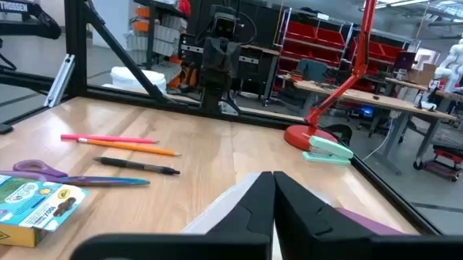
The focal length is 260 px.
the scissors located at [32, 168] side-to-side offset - left by 31.8 cm
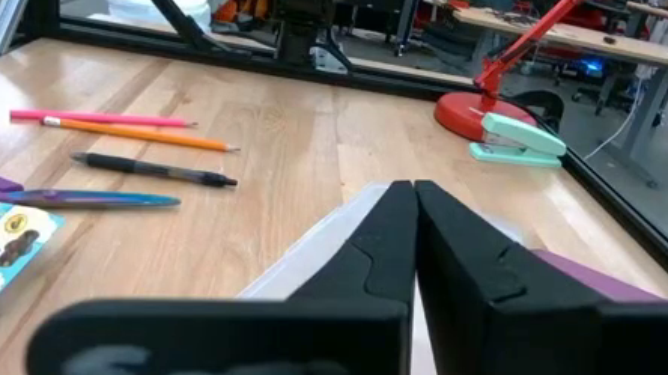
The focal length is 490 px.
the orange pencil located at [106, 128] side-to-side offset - left by 26.0 cm
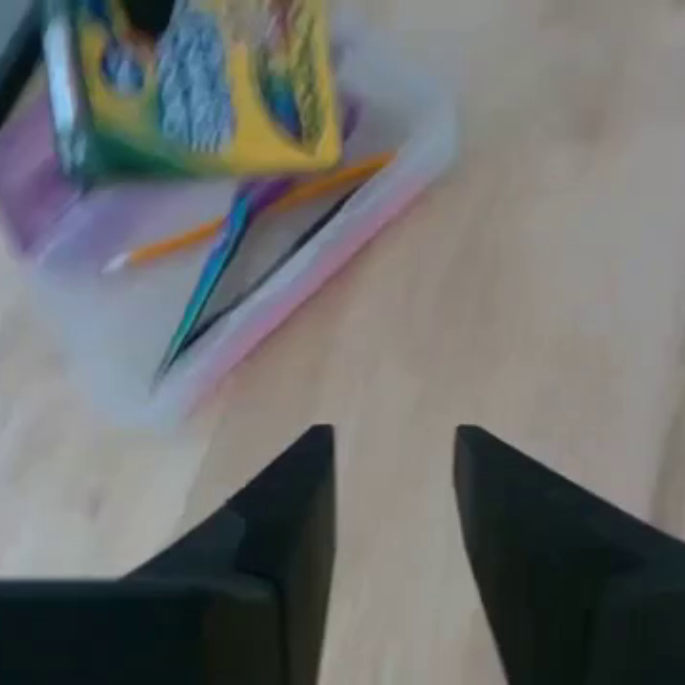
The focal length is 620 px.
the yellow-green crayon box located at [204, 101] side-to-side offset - left by 6.0 cm
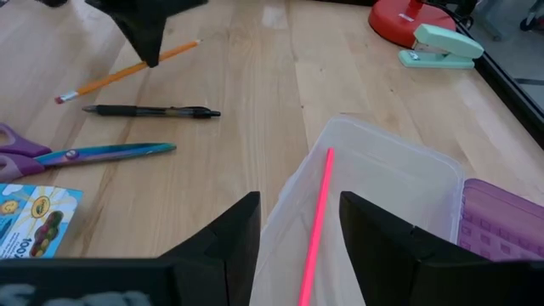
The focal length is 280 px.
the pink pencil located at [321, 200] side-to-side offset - right by 3.4 cm
